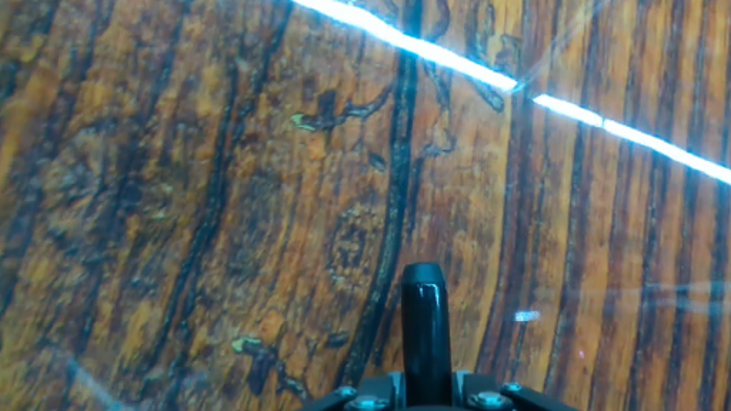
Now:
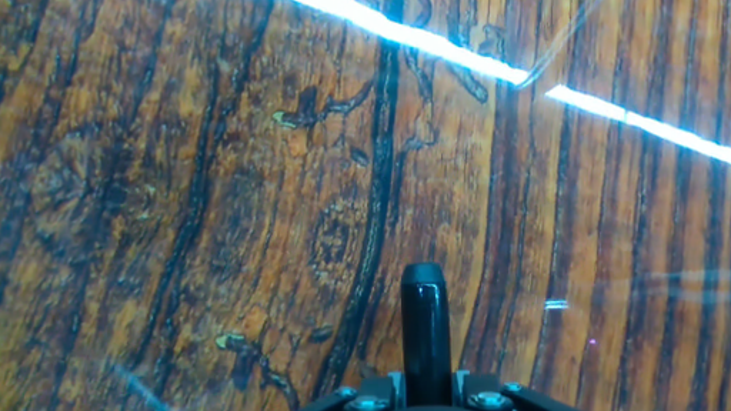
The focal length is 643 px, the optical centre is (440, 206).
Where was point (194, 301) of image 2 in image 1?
[210, 304]
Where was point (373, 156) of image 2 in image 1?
[390, 161]
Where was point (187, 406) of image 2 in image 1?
[202, 410]
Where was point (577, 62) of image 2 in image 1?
[591, 75]
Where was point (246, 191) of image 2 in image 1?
[264, 194]
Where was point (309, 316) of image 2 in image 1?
[326, 321]
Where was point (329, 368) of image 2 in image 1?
[345, 374]
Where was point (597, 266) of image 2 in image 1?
[608, 277]
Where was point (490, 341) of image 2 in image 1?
[504, 350]
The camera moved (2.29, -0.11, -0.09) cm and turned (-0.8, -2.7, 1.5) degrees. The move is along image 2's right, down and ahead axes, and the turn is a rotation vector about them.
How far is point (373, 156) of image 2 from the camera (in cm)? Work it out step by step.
In image 1: (390, 161)
Lens distortion: small
Corrected for the turn = (390, 161) rotated by (0.8, 2.7, -1.5) degrees = (419, 153)
Shift in x = 419 - 373 = 46 px
Pixels from centre = 419 - 440 = -21 px
Depth = (focal length · move right - pixels from centre · move ahead) / shift = (643 · 2.29 - (-21) · (-0.09)) / 46 = (1472.47 - 1.89) / 46 = 1470.58 / 46 = 32.0 cm
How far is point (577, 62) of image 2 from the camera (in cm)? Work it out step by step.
In image 1: (591, 75)
Lens distortion: small
Corrected for the turn = (591, 75) rotated by (0.8, 2.7, -1.5) degrees = (620, 60)
Shift in x = 620 - 577 = 43 px
Pixels from centre = 620 - 440 = 180 px
Depth = (focal length · move right - pixels from centre · move ahead) / shift = (643 · 2.29 - 180 · (-0.09)) / 43 = (1472.47 - (-16.2)) / 43 = 1488.67 / 43 = 34.6 cm
